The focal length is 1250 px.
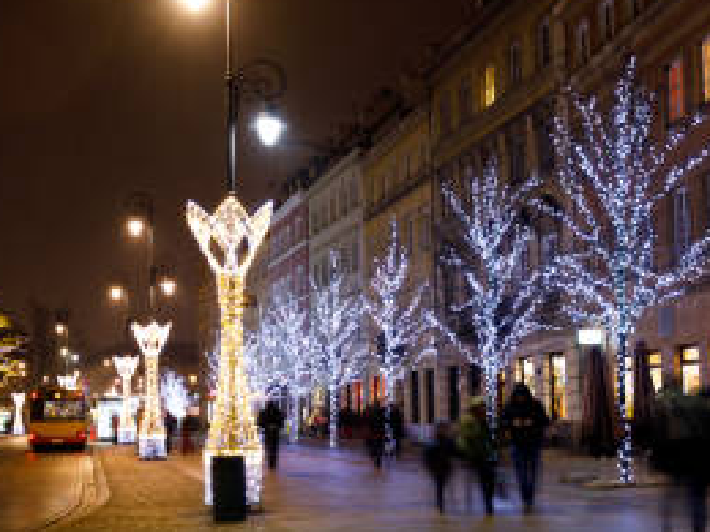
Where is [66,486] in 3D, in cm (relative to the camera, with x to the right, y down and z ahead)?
(-666, 511, 2871)

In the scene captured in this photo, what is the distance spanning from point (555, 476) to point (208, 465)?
10.3 meters

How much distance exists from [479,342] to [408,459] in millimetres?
6055

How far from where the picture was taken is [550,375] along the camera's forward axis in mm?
41830

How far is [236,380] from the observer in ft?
66.4

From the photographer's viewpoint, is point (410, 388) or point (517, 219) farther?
point (410, 388)

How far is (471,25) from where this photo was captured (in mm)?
49299

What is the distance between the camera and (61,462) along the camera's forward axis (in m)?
44.7

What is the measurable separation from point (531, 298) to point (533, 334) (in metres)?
1.85

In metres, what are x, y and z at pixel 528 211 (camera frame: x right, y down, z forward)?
(5.96, -1.86, 43.40)

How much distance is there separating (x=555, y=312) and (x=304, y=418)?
129ft

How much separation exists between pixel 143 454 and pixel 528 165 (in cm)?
1731

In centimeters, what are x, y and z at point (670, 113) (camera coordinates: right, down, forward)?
(837, -404, 3365)

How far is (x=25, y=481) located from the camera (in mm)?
31700

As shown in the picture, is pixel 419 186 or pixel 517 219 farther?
pixel 419 186

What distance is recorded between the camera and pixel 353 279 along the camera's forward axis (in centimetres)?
6947

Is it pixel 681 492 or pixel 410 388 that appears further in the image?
pixel 410 388

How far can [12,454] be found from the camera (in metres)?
56.5

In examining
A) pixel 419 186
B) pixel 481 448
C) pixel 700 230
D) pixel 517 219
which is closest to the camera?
pixel 481 448

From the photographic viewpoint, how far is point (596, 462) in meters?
32.1

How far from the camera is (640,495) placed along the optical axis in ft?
70.5

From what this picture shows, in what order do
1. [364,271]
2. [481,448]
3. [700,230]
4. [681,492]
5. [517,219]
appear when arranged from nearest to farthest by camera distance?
[681,492] → [481,448] → [700,230] → [517,219] → [364,271]

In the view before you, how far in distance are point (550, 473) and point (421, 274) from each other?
94.8 ft
